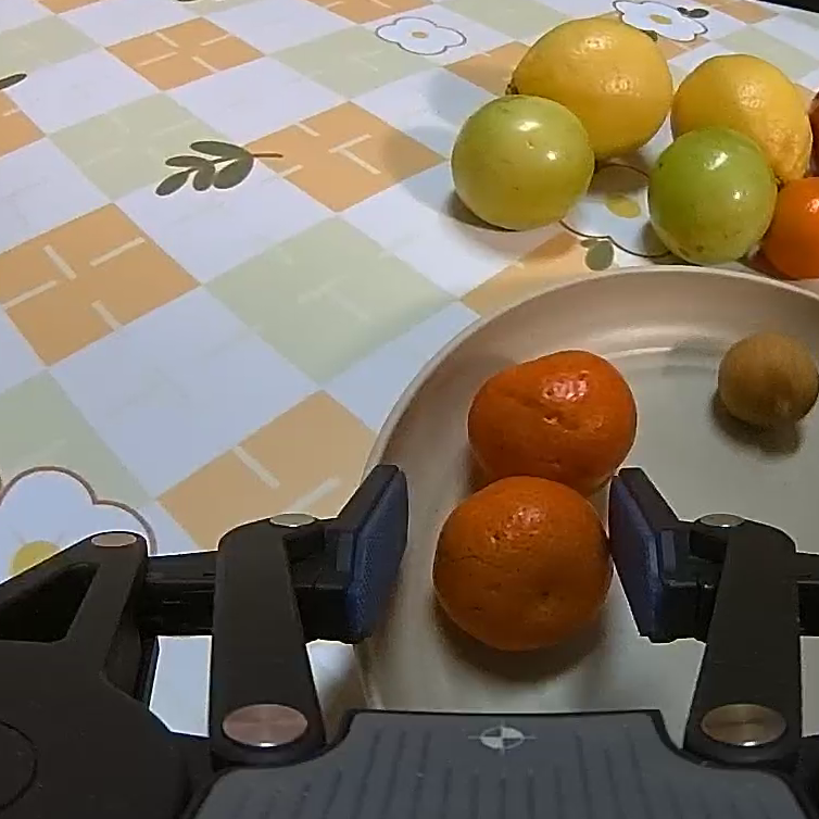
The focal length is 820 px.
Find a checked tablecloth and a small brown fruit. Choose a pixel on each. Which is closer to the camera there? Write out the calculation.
Checked tablecloth: at (87, 169), depth ≈ 26.6 cm
Small brown fruit: at (768, 378), depth ≈ 21.2 cm
Depths: 21.2 < 26.6
Closer to the camera: small brown fruit
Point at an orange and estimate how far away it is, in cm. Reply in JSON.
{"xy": [524, 563], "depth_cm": 14.8}
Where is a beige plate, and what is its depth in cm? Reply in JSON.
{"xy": [663, 311], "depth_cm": 23.5}
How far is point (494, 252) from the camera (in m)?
0.27
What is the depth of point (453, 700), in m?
0.15
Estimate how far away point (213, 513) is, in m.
0.18
